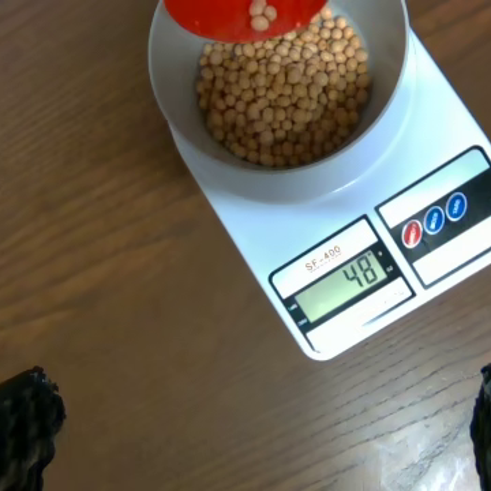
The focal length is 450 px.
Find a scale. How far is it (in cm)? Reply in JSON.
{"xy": [358, 244], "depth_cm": 25.4}
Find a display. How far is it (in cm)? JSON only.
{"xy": [362, 273], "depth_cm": 25.5}
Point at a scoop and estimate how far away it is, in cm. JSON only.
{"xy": [221, 21], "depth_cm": 17.9}
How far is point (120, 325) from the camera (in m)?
0.294
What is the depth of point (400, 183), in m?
0.250
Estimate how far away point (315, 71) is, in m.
0.230
